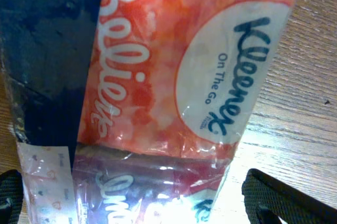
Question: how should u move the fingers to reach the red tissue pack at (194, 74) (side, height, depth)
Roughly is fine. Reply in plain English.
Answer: Head 1 inch right, 2 inches up and 1 inch back.

